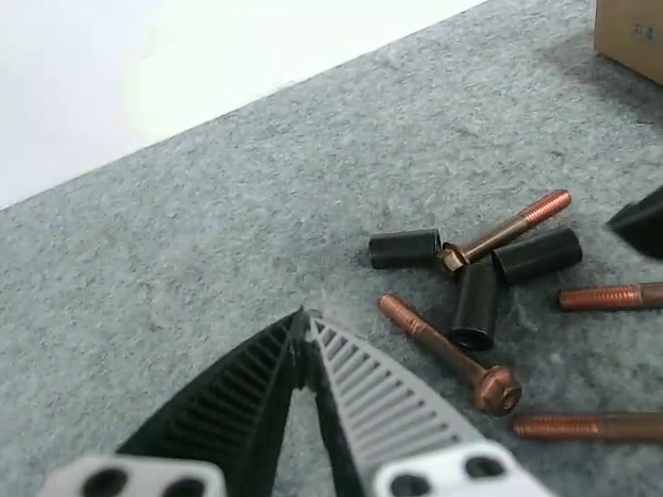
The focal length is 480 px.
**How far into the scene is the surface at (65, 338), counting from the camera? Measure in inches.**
11.4 inches

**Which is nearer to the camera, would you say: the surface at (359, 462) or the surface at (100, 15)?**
the surface at (359, 462)

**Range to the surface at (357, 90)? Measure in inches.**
15.0 inches

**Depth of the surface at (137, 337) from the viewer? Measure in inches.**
10.6 inches

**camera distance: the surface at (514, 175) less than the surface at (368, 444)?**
no

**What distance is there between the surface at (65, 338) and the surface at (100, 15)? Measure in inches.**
9.4 inches

